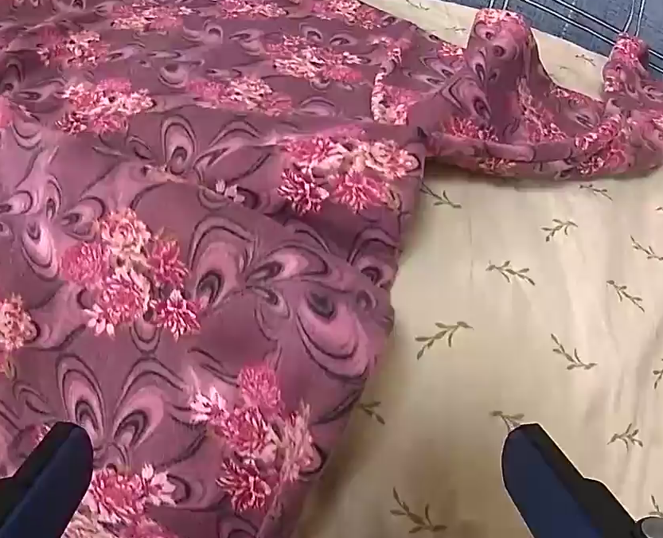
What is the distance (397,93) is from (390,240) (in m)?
0.130

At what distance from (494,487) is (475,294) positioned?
0.282ft

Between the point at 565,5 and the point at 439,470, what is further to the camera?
the point at 565,5

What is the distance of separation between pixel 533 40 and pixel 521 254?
0.593 feet

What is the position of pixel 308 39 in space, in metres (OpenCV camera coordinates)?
(-0.014, -0.166, 0.325)

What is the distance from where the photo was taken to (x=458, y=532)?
0.552 feet

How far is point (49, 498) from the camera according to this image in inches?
3.03

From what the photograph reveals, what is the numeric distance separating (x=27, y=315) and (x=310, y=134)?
15.3 cm

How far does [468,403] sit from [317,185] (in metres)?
0.111

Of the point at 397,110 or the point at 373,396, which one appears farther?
the point at 397,110

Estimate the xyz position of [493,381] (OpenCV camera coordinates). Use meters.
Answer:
(0.069, 0.047, 0.196)

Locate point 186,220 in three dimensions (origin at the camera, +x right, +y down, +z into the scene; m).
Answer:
(-0.054, -0.018, 0.178)

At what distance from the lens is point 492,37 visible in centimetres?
28.8

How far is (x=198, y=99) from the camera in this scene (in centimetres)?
25.5

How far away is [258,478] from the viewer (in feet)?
0.547

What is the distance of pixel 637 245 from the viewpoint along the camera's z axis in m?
0.253

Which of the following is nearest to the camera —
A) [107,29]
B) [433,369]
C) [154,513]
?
[154,513]

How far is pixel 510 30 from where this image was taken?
0.289 meters

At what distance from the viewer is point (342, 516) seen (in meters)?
0.168

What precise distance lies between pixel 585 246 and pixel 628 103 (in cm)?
18.7

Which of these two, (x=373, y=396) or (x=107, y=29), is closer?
(x=373, y=396)

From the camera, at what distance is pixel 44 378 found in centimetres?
17.3

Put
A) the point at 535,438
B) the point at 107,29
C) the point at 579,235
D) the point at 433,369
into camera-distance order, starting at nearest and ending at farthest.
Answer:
the point at 535,438 → the point at 433,369 → the point at 579,235 → the point at 107,29
